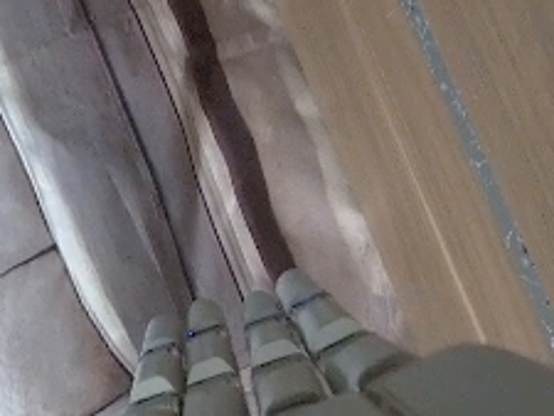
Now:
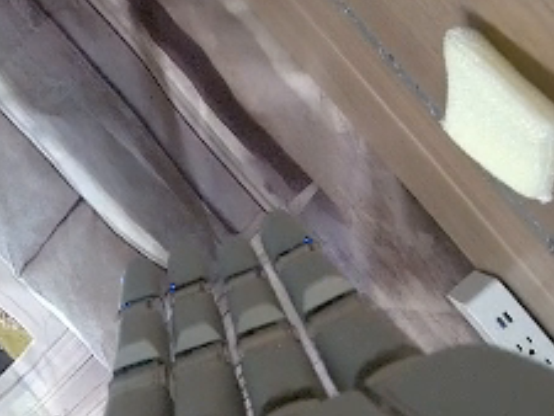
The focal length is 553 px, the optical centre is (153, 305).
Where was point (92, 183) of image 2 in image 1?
[74, 233]
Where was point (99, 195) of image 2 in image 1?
[77, 251]
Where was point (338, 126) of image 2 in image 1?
[377, 288]
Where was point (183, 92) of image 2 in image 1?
[215, 175]
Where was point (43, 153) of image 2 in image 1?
[28, 176]
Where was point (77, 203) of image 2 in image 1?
[48, 249]
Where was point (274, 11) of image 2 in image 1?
[354, 129]
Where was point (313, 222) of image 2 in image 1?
hidden
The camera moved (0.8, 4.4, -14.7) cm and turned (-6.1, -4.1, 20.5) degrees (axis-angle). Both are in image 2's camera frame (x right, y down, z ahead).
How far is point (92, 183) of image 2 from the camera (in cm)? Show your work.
Same point in image 1: (74, 233)
Lens distortion: small, but non-square pixels can throw off triangulation
Depth: about 70.9 cm
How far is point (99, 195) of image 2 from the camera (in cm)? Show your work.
Same point in image 1: (77, 251)
Lens distortion: small, but non-square pixels can throw off triangulation
Depth: about 71.1 cm
